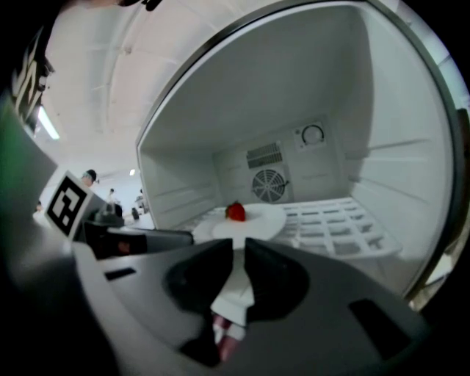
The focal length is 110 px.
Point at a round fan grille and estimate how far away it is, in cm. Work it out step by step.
Pixel: (268, 185)
Opposite edges: (253, 181), (284, 189)
Size in pixels = sqrt((284 - 253)^2 + (189 - 181)^2) = 32 px
True size ≈ 7.9 cm
Distance from the camera = focal length * true size / size in pixels = 110 * 7.9 / 32 = 27.2 cm
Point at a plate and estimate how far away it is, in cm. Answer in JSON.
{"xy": [252, 221], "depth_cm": 18.1}
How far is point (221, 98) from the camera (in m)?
0.115
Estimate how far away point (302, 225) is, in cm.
13.6
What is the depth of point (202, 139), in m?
0.231
